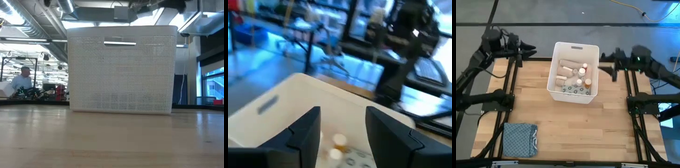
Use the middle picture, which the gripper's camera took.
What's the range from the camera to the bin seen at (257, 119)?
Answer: 40.5 centimetres or so.
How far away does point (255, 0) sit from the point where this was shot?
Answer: It's roughly 209.1 centimetres from the lens.
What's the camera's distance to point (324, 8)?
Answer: Approximately 331.0 centimetres.
